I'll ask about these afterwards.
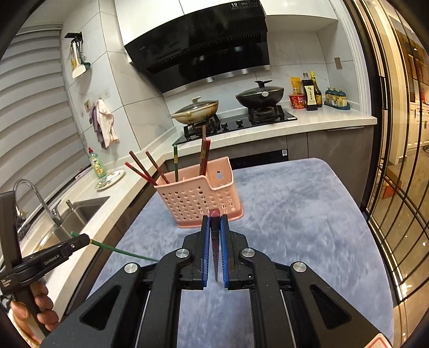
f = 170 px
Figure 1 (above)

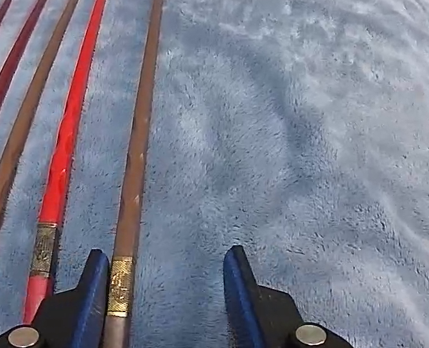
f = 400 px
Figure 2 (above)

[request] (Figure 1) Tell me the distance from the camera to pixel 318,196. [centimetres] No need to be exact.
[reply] Roughly 38 cm
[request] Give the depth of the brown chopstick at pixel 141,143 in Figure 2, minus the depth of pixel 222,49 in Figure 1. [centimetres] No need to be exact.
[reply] -72 cm
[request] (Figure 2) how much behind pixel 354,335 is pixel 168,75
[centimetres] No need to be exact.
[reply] Roughly 6 cm
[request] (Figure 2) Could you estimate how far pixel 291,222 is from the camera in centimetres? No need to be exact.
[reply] Roughly 14 cm
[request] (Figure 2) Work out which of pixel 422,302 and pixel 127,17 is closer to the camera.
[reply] Pixel 422,302
